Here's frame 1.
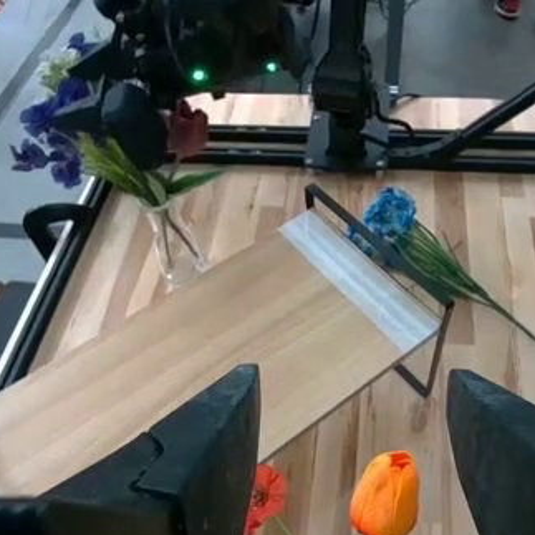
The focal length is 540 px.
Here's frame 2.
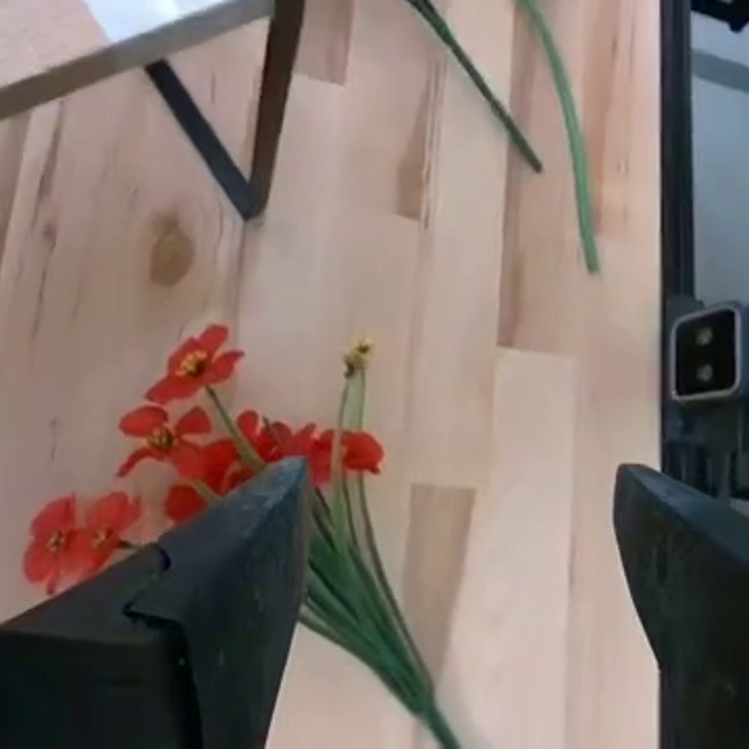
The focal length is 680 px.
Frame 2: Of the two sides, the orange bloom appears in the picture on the left.
